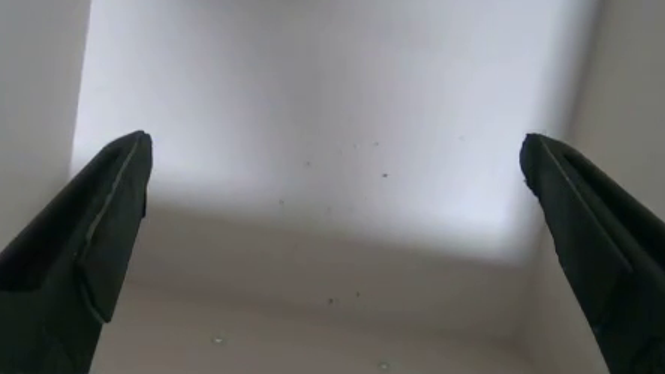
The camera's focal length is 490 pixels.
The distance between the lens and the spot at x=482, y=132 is 13.7 in.
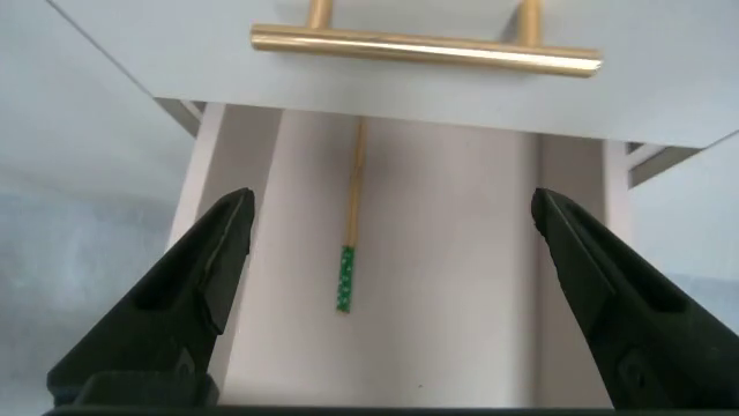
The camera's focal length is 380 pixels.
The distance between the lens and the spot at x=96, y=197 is 29.3 in.
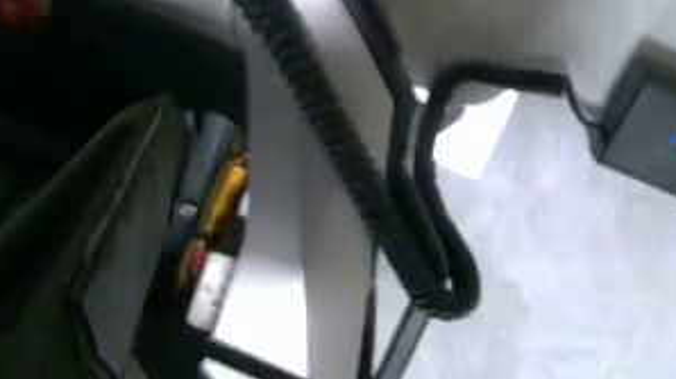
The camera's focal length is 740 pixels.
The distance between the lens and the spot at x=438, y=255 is 20.1 in.
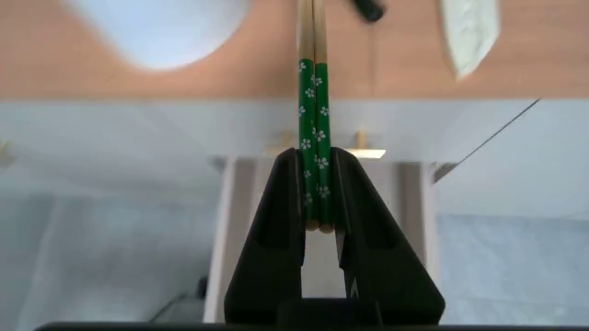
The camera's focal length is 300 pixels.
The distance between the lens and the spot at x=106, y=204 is 46.2 in.
